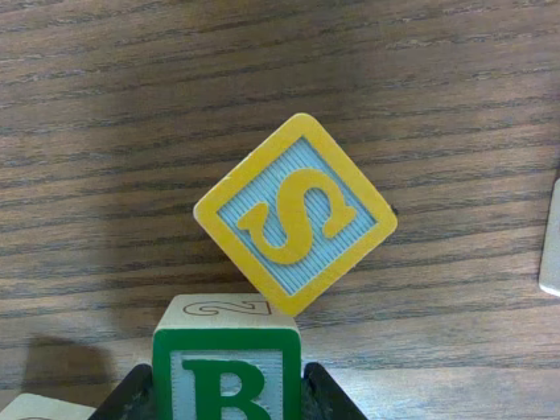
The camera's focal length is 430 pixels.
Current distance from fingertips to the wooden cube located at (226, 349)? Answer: 0.018 metres
